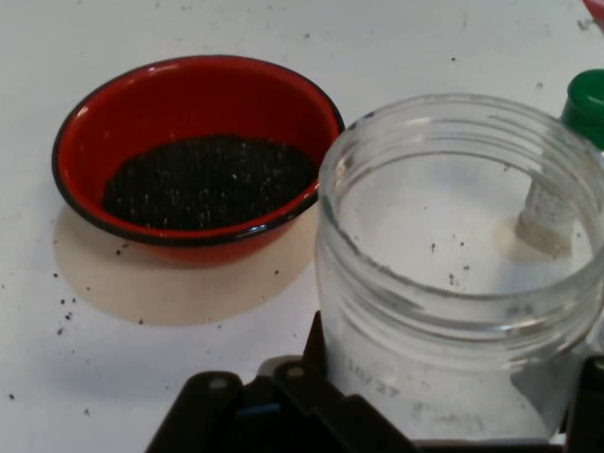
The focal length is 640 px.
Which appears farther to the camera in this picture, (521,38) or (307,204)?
(521,38)

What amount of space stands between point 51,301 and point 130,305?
44 mm

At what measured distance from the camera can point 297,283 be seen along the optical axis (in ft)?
1.163

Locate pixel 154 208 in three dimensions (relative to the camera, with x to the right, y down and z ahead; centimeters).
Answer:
(-8.4, -1.0, 36.5)

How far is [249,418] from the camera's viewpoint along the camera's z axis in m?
0.132

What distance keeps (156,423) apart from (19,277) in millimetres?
126

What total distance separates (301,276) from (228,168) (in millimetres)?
85

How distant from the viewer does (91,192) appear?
354mm

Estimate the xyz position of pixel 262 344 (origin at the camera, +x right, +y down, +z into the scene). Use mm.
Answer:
(-20, 61, 328)

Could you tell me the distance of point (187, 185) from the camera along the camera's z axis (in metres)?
0.382

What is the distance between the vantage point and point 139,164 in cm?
39.3

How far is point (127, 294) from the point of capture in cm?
35.3

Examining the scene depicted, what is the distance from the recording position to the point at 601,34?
518 millimetres

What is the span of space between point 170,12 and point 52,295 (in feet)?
0.988

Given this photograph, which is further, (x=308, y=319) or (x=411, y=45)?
(x=411, y=45)

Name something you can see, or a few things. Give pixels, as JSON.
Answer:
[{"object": "clear jar", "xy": [465, 293]}]

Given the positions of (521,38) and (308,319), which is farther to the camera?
(521,38)

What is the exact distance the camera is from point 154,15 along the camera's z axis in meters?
0.551
